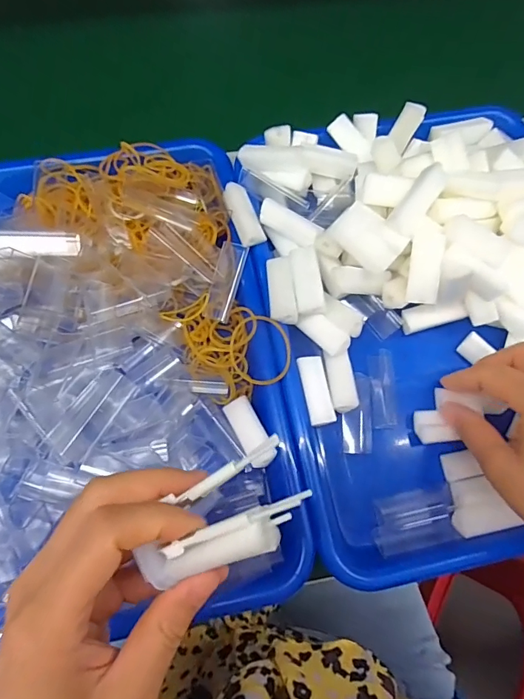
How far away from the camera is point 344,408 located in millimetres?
288

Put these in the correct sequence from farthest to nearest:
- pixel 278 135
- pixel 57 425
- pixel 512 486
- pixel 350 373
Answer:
pixel 278 135
pixel 350 373
pixel 57 425
pixel 512 486

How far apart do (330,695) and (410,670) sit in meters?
0.218

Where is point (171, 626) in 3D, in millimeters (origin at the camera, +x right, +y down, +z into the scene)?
(-36, 111, 173)

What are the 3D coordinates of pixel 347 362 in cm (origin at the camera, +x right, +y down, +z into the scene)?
(5.9, 0.9, 29.7)

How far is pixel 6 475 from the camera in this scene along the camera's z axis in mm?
254

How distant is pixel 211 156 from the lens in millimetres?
335

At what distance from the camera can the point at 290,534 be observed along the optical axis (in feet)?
0.855

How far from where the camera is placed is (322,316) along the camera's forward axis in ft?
0.975

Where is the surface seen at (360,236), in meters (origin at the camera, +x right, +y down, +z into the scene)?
(0.065, -0.074, 0.287)

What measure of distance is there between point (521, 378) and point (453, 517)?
10.2 cm

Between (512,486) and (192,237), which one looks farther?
(192,237)

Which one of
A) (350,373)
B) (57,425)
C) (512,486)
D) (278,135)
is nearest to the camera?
(512,486)

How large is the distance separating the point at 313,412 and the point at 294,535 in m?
0.075

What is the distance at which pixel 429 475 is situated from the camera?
11.64 inches

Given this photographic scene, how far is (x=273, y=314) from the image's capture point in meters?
0.288

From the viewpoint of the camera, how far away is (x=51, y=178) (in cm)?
31.3

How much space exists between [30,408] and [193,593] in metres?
0.146

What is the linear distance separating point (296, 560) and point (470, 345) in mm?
194

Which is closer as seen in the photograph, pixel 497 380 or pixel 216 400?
pixel 497 380

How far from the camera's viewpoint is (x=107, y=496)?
0.184m

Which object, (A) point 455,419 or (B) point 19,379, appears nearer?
(B) point 19,379

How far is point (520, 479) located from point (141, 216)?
0.960ft
